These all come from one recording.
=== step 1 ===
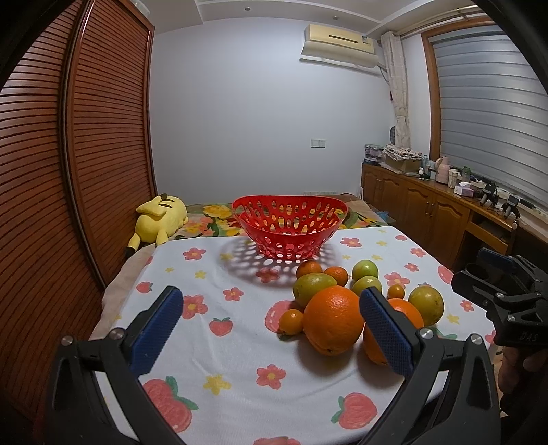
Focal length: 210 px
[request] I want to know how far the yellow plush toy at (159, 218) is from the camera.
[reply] 37.6 inches
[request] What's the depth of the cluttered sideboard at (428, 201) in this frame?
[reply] 52.7 inches
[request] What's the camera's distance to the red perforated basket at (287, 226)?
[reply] 21.8 inches
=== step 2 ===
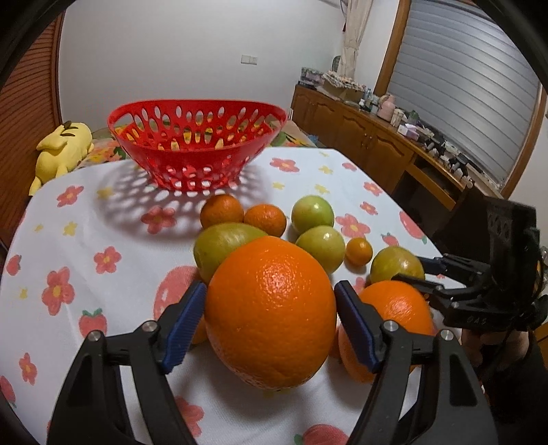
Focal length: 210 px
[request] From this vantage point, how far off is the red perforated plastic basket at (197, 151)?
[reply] 6.7 inches
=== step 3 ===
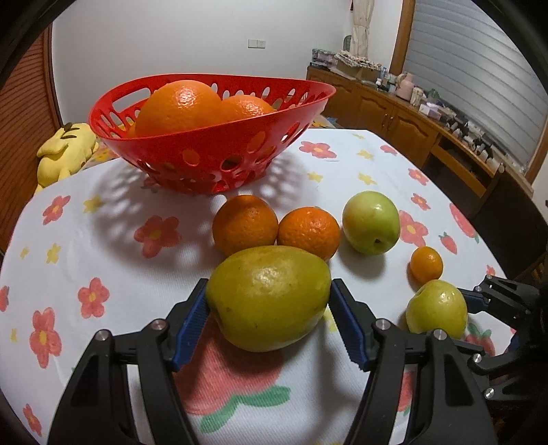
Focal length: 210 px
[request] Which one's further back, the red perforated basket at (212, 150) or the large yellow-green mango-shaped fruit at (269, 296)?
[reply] The red perforated basket
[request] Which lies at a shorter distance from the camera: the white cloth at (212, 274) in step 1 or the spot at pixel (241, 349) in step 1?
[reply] The spot at pixel (241, 349) in step 1
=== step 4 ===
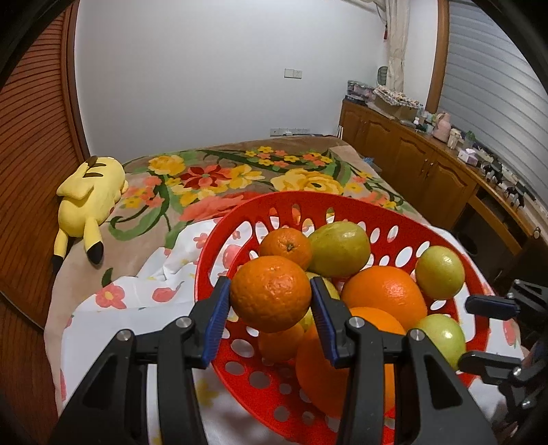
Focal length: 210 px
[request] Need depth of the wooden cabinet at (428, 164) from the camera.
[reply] 44.2 inches
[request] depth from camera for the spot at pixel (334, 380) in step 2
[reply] 5.4 inches
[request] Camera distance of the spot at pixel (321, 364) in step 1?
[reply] 8.5 inches
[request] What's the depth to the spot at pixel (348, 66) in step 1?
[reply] 70.6 inches
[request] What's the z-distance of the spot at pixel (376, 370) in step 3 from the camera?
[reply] 2.0 inches
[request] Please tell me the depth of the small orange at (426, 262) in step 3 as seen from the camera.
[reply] 5.6 inches
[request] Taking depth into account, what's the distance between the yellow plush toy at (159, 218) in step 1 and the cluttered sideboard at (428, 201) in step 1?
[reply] 73.6 inches
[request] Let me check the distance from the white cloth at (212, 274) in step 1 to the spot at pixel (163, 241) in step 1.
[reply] 24.5 inches
